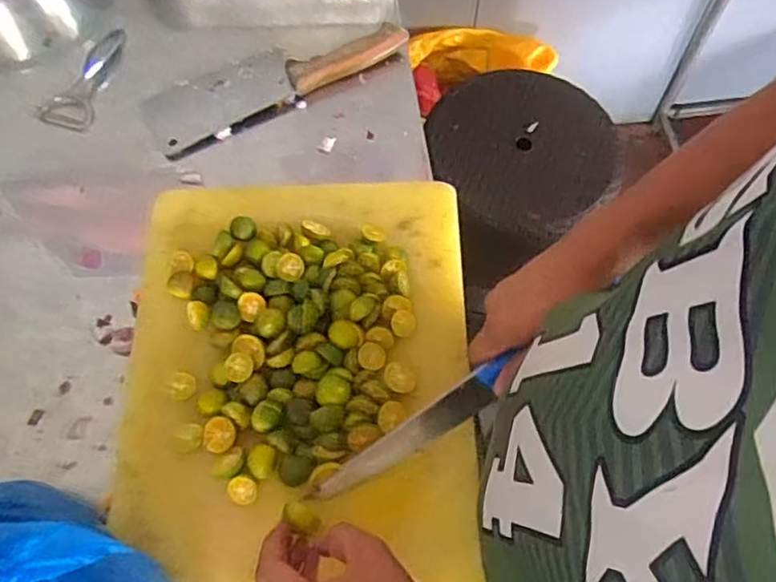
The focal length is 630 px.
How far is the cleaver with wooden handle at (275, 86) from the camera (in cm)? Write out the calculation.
Edge pixels: (152, 138), (400, 27)
Physical size ≈ 31.7 cm
Apparent size = √((400 − 152)² + (138 − 27)²) = 272 px
Depth = focal length × physical size ÷ apparent size = 630 × 31.7 ÷ 272 = 73.4 cm
